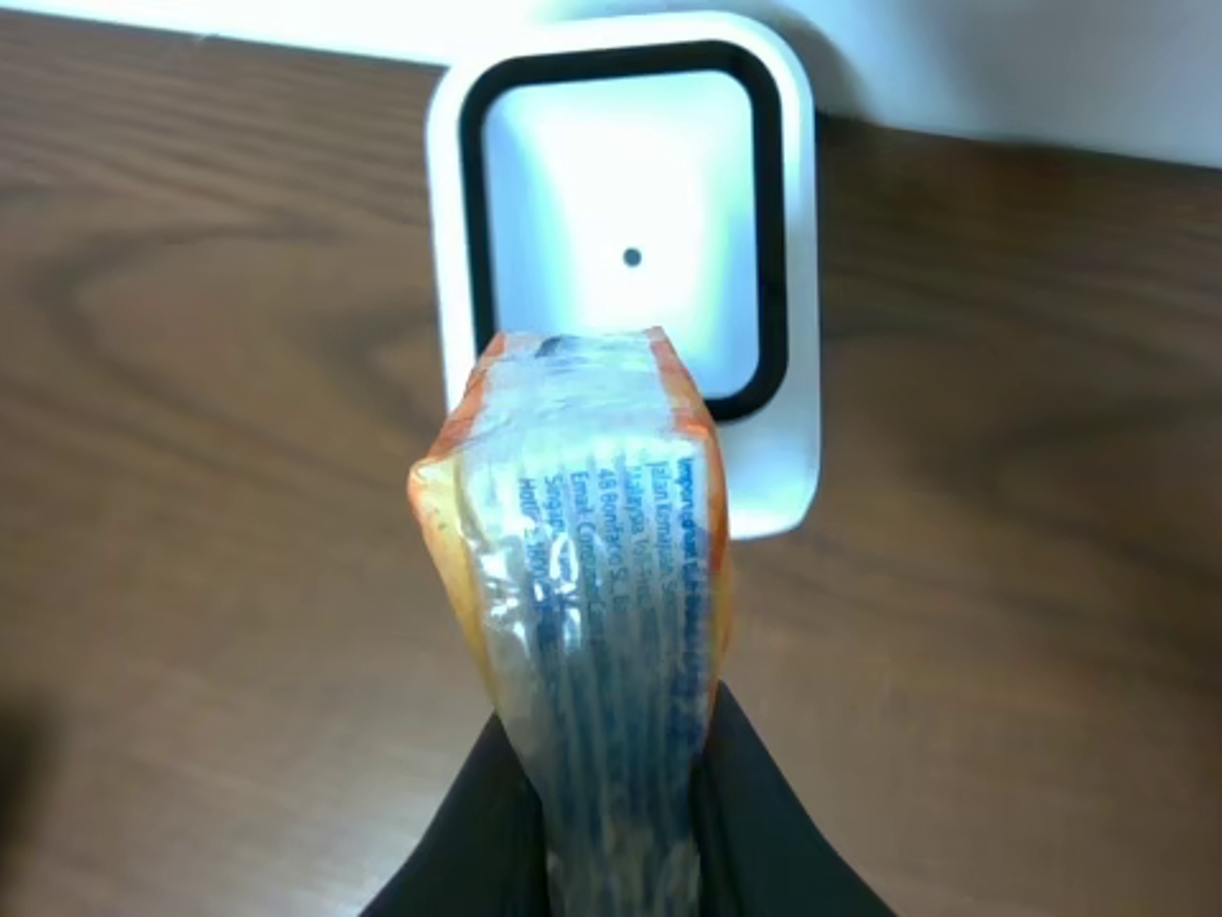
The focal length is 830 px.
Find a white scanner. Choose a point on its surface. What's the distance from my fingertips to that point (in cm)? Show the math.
Where the fingertips would meet: at (596, 758), depth ≈ 9.5 cm
White scanner: at (619, 179), depth ≈ 18.7 cm
Forward = object depth − fingertip depth = 18.7 − 9.5 = 9.2 cm
Right of the fingertips ≈ 0.5 cm
Down from the fingertips ≈ -9.7 cm
Total distance = √(forward² + right² + down²) = √(9.2² + 0.5² + (-9.7)²) = 13.4 cm
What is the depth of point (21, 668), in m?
0.268
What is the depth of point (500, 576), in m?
0.068
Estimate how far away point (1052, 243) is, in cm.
25.4
